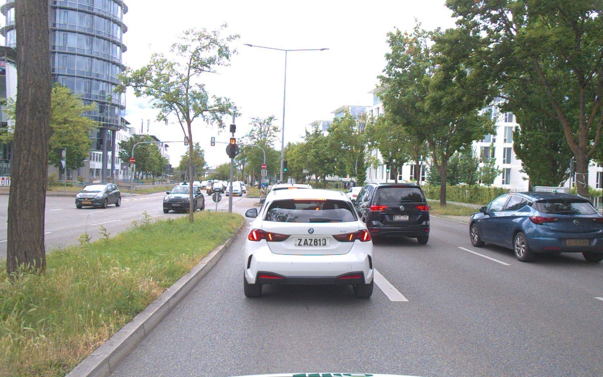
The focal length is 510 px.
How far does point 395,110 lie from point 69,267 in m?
27.6

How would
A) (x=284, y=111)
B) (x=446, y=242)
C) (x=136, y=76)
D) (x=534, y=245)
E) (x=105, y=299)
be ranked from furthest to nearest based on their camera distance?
(x=284, y=111)
(x=136, y=76)
(x=446, y=242)
(x=534, y=245)
(x=105, y=299)

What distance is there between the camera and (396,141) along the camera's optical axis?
41175mm

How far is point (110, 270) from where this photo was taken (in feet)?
22.5

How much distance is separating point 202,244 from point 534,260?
22.9 feet

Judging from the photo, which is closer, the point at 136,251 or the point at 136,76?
the point at 136,251

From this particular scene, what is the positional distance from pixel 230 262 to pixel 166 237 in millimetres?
2725

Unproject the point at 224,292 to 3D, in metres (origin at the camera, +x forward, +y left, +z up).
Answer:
(7.27, 1.18, -1.47)

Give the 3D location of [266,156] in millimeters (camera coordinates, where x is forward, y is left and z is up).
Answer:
(64888, 5139, 3478)

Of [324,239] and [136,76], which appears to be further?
[136,76]

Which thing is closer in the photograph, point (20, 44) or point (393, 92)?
point (20, 44)

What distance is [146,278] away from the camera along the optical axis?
6.57 metres

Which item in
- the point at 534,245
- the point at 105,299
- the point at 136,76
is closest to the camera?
the point at 105,299

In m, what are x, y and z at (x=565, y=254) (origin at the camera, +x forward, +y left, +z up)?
(9.88, -5.04, -1.28)

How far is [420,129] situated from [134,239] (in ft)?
78.6

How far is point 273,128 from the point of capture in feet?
255

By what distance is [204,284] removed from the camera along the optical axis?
7977 mm

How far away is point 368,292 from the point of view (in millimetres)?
6700

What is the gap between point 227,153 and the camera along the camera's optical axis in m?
22.6

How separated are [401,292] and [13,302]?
16.4 feet

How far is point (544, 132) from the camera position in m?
31.0

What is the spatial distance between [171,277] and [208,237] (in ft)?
15.3

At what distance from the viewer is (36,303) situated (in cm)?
510
